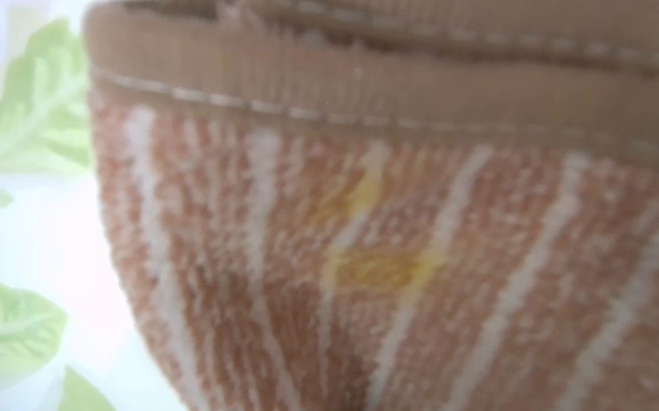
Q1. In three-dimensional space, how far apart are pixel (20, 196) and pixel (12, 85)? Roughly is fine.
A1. 27mm

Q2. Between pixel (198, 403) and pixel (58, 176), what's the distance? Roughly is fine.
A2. 65mm

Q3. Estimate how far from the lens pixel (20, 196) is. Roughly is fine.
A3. 106mm

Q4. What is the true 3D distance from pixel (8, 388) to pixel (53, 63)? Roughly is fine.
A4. 101mm

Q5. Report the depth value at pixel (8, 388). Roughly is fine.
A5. 128mm

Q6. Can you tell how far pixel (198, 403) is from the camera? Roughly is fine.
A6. 80mm

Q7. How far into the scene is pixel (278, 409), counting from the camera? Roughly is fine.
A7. 75mm

